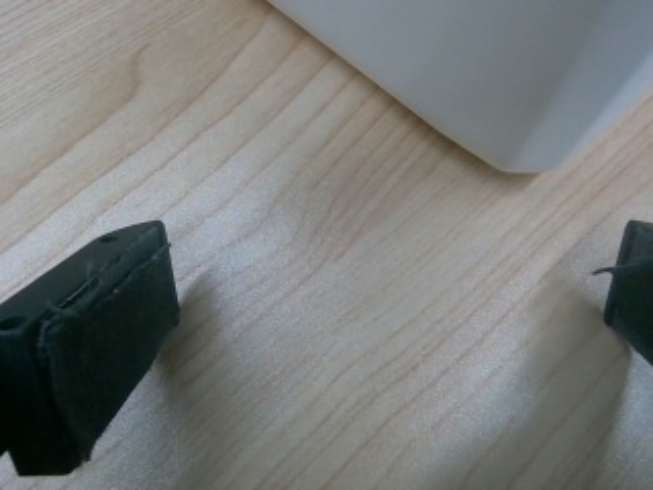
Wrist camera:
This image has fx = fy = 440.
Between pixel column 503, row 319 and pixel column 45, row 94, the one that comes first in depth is pixel column 503, row 319.
